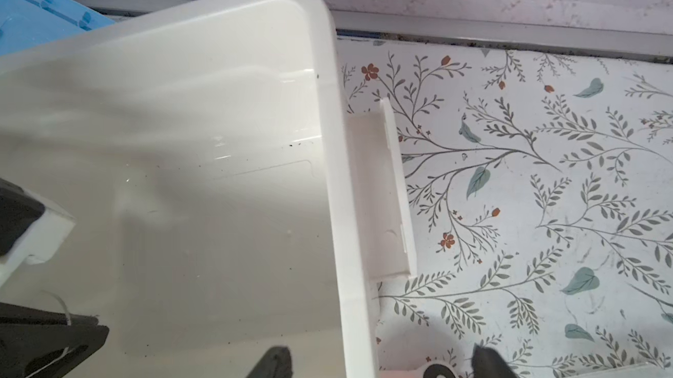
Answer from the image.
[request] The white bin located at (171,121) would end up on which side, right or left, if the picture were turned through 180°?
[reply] right
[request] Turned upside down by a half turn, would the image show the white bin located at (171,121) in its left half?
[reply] no
